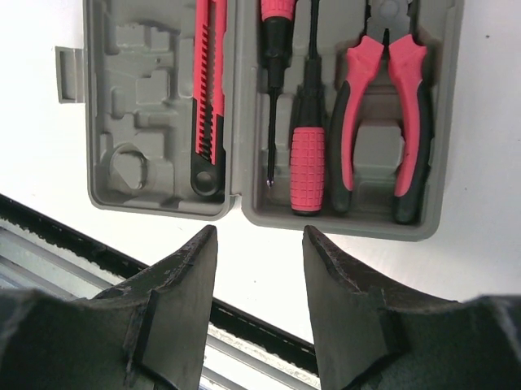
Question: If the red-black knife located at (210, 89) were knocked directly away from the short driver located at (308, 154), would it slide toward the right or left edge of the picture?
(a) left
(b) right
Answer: a

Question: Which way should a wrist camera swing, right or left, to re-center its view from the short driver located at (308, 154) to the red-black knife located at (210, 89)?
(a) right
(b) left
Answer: b

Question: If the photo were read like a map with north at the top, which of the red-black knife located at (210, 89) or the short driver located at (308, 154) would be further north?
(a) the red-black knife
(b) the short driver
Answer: a

